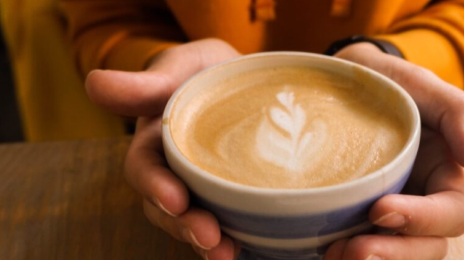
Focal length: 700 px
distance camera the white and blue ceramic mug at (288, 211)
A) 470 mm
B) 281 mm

B

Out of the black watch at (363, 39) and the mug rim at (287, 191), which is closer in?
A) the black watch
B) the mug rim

B

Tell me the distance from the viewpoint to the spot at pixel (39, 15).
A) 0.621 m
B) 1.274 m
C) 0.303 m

A

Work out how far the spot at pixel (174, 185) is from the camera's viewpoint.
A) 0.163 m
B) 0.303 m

B

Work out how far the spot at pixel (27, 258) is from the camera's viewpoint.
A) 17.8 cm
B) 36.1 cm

B

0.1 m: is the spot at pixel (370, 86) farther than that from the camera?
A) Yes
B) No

A

